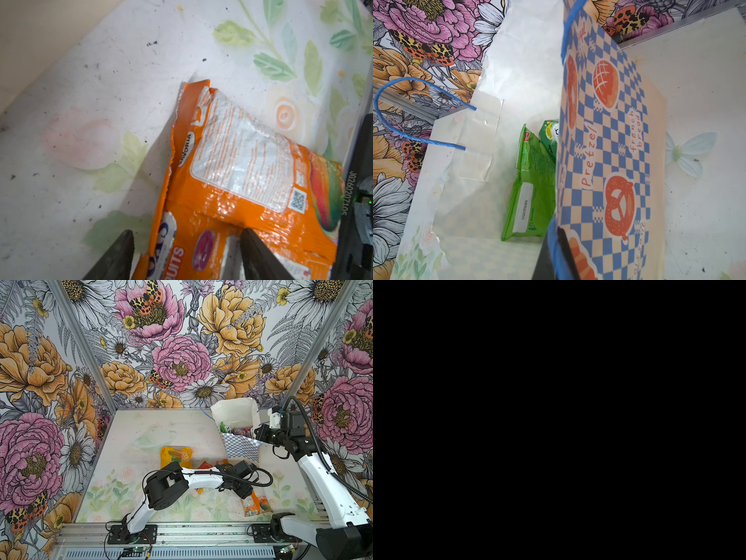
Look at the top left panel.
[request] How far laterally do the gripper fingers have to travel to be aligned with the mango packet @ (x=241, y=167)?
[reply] right: 3.0 cm
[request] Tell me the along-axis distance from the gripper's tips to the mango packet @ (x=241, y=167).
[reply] about 1.8 cm
